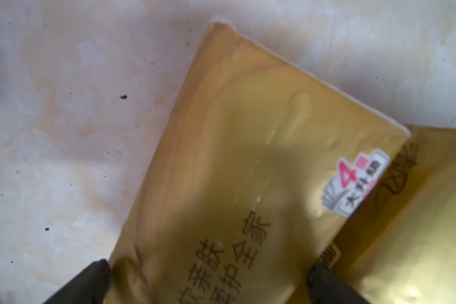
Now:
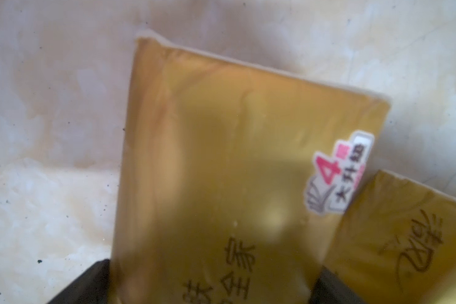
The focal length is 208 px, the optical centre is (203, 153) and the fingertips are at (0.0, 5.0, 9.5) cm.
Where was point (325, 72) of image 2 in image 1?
[308, 32]
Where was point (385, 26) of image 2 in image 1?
out of view
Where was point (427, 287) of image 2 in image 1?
[400, 208]
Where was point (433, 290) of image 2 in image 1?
[405, 208]
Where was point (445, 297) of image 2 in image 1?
[416, 213]
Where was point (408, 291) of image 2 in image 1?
[383, 215]
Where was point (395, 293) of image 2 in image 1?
[372, 220]
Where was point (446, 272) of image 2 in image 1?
[417, 190]
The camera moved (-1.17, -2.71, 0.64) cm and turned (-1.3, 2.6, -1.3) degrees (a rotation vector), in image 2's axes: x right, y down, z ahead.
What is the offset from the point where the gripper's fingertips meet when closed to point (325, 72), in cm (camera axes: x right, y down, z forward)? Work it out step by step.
Match in image 1: (308, 32)
Lens distortion: small
With the camera's turn undone = (308, 32) rotated by (1.3, -2.6, 1.3) degrees = (300, 31)
Disparity in y = 31 − 72 = -41 px
Pixels from centre = 31 − 153 = -122 px
Depth = (focal length × move down − pixels from centre × move ahead) ÷ disparity = (208 × (-2.71) − (-122) × 0.64) ÷ (-41) = (-563.68 − (-78.08)) ÷ (-41) = -485.6 ÷ (-41) = 11.8 cm
Right of the camera ≈ 6.8 cm
Down from the camera ≈ -4.4 cm
Offset = (right, down, depth) − fingertips = (6.8, -4.4, 11.8) − (0.0, 5.0, 9.5) = (6.8, -9.4, 2.3) cm
Would the fingertips close on that exact spot? no
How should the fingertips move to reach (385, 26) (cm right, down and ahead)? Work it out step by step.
Match in image 1: out of view, so can't triangulate
Estimated depth ≈ 11.7 cm
Right of the camera ≈ 10.2 cm
Down from the camera ≈ -6.7 cm
Offset = (right, down, depth) − fingertips = (10.2, -6.7, 11.7) − (0.0, 5.0, 9.5) = (10.2, -11.7, 2.2) cm
Would the fingertips close on that exact spot? no
